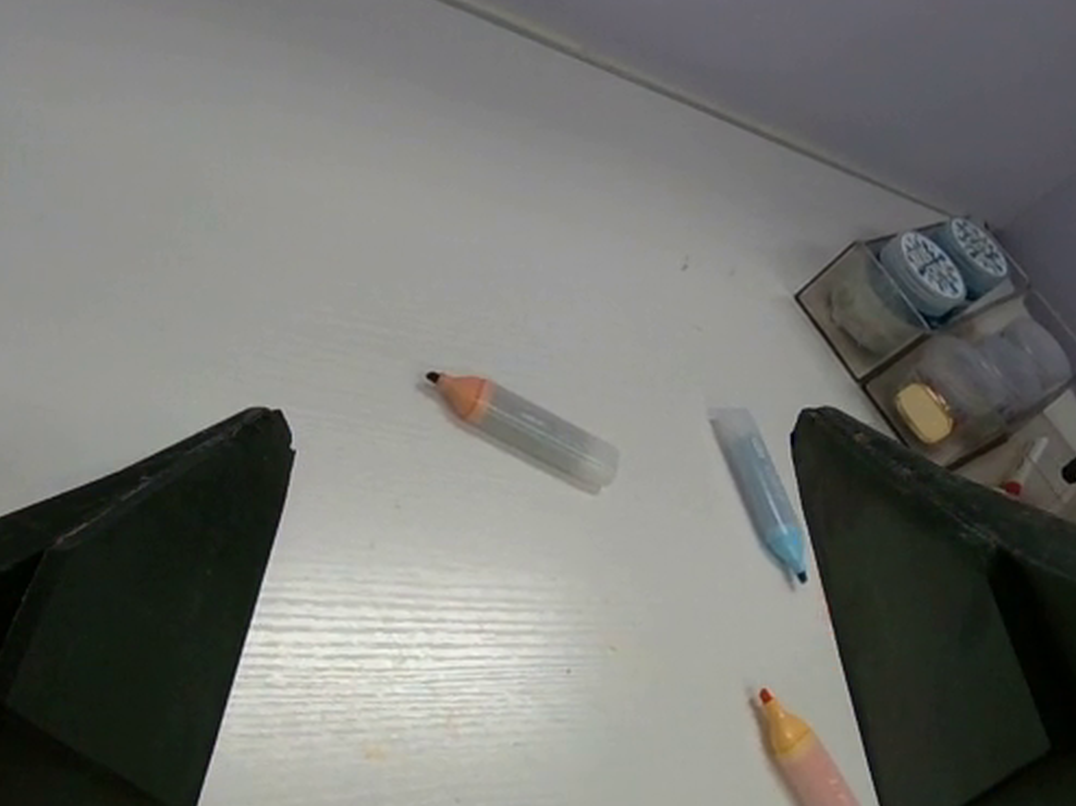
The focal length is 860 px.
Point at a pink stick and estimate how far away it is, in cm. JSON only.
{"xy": [817, 776], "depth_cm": 37.4}
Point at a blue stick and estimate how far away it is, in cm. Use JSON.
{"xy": [763, 497], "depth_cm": 46.2}
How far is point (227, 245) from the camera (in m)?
0.385
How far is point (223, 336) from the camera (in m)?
0.358
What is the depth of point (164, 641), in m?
0.106
